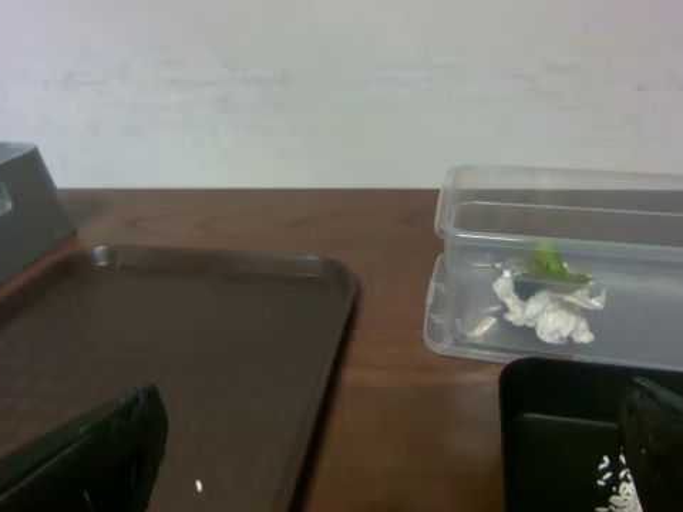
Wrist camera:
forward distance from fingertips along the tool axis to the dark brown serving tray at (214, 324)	0.244m
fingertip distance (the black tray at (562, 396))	0.228m
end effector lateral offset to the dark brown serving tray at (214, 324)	Left 0.138m
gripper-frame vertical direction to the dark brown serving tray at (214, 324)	Down
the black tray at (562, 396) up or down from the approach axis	Down
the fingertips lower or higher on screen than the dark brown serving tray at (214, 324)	Lower
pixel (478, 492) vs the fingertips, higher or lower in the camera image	Lower
